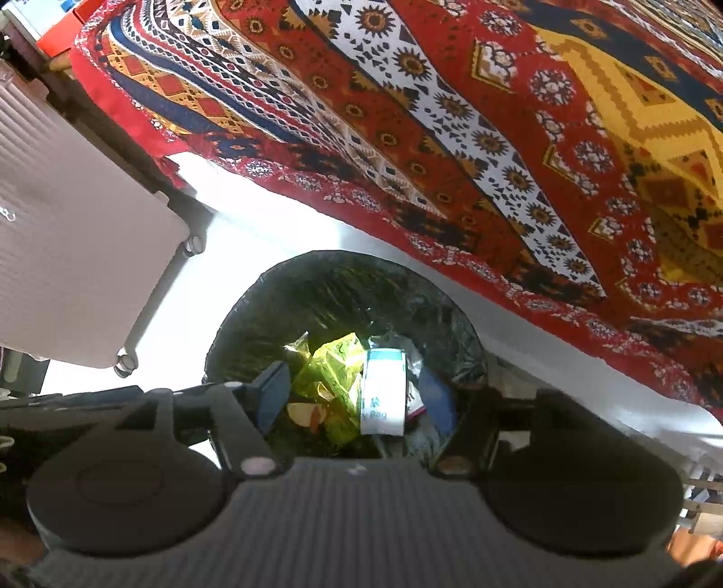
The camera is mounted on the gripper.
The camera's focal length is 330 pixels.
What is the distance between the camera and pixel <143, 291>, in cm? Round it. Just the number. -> 77
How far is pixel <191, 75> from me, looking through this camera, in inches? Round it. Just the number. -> 7
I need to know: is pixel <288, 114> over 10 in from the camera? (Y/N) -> N
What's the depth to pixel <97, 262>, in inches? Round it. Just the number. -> 24
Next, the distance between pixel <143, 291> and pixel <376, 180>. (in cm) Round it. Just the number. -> 81
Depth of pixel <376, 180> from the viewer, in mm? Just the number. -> 207
